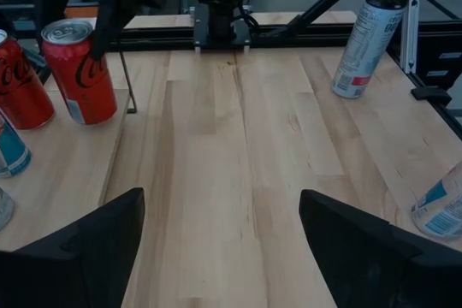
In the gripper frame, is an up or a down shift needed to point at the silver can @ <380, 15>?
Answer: Up.
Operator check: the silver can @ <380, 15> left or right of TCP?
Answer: Right.
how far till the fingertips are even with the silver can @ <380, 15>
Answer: 33.8 centimetres.
